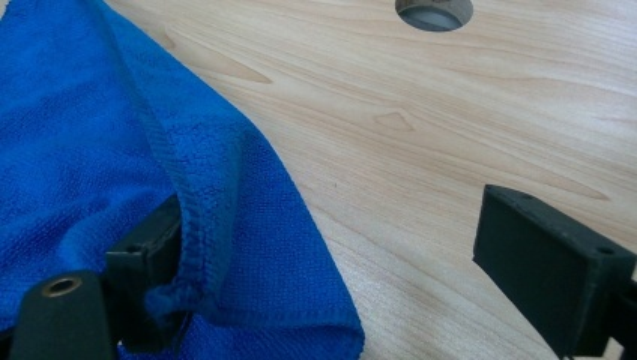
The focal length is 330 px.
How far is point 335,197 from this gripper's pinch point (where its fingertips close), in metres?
0.04

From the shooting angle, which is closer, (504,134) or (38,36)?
(504,134)

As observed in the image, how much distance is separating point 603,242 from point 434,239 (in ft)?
0.26

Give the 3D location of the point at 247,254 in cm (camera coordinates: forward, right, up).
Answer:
(11.7, -2.5, -2.7)

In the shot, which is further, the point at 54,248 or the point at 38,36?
the point at 38,36

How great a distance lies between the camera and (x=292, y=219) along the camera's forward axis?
0.13 m

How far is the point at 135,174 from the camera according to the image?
0.15 meters

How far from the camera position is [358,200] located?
6.04 inches

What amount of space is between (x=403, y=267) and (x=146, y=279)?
10.5 centimetres

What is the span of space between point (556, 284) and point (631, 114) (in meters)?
0.16

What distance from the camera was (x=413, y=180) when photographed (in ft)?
0.51

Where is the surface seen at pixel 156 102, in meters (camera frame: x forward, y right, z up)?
(0.149, -0.074, 0.035)

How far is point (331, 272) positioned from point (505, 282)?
55 millimetres

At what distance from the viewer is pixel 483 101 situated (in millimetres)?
177

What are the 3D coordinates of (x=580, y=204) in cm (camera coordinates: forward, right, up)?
(14.8, 12.0, -1.2)

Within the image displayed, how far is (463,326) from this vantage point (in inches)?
5.02

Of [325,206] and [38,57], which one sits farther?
[38,57]

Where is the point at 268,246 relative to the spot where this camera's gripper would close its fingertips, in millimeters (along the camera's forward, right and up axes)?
(9, -27, -18)

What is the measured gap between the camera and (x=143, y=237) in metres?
0.07

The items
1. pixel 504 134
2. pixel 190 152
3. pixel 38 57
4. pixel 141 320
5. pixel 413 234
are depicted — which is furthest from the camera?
pixel 38 57

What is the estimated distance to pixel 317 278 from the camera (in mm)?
113

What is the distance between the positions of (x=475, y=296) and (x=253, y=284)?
9.0cm

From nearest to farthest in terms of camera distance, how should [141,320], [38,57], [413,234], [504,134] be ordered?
[141,320], [413,234], [504,134], [38,57]

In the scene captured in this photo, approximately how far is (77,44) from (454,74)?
230 millimetres

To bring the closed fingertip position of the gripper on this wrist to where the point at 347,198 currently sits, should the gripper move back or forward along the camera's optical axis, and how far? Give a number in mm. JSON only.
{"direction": "forward", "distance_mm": 42}

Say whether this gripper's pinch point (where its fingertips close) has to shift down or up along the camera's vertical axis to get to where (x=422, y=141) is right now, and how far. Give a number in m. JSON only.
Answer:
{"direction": "up", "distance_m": 0.026}

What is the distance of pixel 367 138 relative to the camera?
6.64 inches
